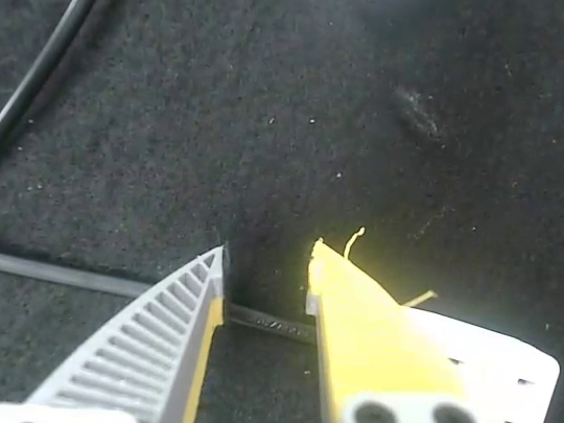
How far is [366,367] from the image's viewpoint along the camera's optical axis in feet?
0.278

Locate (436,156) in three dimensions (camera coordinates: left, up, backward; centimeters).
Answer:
(-4.7, 1.7, -14.7)

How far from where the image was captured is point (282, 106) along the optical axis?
13.8cm

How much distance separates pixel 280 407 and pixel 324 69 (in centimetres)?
10.1

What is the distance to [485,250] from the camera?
0.152 metres

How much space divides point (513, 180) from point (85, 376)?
133 millimetres

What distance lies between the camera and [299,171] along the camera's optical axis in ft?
0.458

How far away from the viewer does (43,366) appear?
131 millimetres

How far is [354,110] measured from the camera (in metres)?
0.142

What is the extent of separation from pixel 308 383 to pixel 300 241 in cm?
4.3

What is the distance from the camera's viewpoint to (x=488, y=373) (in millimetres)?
131

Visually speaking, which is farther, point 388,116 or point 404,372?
point 388,116

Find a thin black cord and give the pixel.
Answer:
[265, 321]

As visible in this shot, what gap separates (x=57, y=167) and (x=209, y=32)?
56mm

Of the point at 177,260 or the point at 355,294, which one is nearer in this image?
the point at 355,294

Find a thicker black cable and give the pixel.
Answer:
(46, 67)

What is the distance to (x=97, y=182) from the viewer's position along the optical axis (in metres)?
0.130

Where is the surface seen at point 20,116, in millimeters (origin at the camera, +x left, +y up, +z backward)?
(70, 25, -125)
